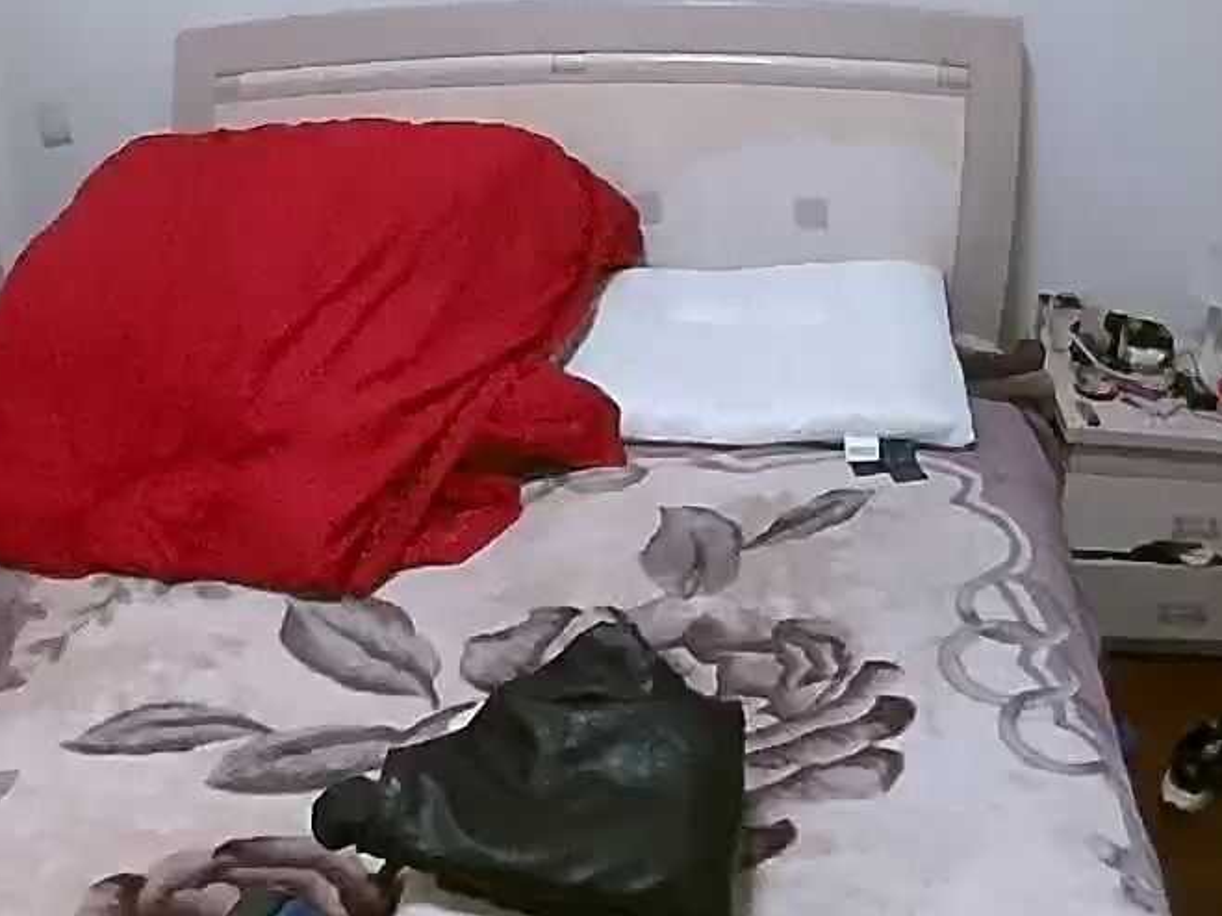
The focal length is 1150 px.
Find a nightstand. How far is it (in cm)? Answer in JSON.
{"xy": [1156, 475], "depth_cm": 165.5}
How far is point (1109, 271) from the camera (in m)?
1.84
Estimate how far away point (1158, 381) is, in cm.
173.8
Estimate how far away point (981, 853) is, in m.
0.95
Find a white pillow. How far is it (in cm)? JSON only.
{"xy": [816, 349], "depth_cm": 158.5}
